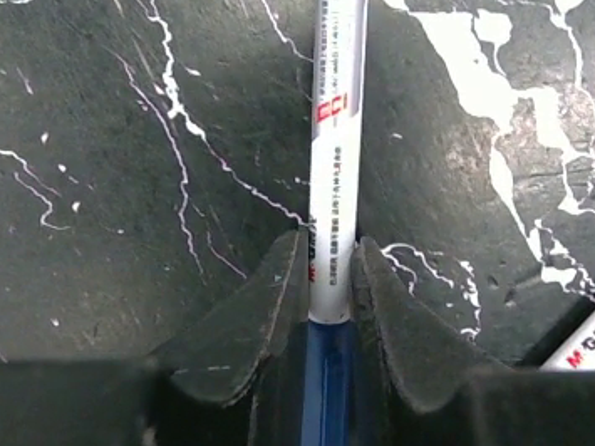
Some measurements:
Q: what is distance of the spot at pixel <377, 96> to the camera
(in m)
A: Its depth is about 0.14 meters.
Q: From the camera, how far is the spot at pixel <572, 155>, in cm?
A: Its depth is about 14 centimeters.
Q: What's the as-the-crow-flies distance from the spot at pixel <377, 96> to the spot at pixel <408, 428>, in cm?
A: About 10 centimeters apart.
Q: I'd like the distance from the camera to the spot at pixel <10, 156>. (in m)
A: The camera is 0.15 meters from the spot at pixel <10, 156>.
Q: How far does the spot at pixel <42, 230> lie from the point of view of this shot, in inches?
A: Depth: 6 inches.
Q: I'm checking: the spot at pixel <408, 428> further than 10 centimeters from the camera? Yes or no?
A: no
